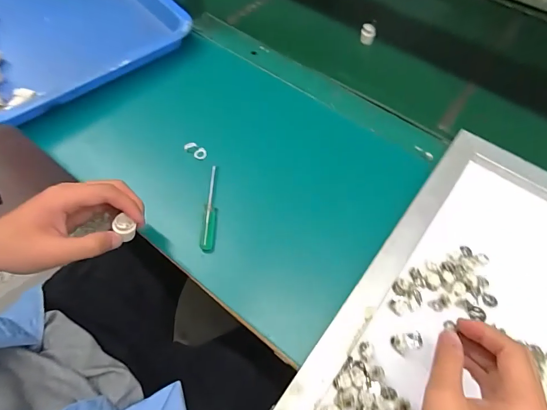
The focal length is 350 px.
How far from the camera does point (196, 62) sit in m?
0.57

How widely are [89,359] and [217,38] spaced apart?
0.51 m

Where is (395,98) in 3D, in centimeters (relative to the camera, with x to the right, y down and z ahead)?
(21.6, -18.8, 58.8)

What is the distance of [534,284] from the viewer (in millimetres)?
372

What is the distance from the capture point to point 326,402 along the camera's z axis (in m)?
0.33

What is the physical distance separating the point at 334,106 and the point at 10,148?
940 millimetres

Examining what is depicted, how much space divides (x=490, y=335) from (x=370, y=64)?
1.573 feet

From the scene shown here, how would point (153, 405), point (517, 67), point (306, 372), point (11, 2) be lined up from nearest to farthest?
point (306, 372) → point (153, 405) → point (517, 67) → point (11, 2)

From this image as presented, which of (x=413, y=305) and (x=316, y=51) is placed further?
(x=316, y=51)

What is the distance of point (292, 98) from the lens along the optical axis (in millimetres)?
534

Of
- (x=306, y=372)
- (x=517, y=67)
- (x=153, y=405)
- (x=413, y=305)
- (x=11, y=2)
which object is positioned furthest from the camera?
(x=11, y=2)

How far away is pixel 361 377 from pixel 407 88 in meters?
0.47

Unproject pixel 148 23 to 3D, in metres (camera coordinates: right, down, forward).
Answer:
(-0.222, -0.326, 0.621)

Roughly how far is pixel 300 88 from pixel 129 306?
16.95 inches

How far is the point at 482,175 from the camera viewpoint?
0.43 metres

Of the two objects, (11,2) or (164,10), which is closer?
(164,10)

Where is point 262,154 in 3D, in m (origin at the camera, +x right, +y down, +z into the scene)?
(-0.016, -0.083, 0.557)

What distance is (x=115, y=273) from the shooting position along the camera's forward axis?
572 millimetres

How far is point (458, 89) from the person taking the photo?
0.56 m

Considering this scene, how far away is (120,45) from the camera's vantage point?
2.172 feet

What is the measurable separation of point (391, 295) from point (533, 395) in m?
0.16

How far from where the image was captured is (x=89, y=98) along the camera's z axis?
532 millimetres

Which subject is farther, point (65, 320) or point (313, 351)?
point (65, 320)
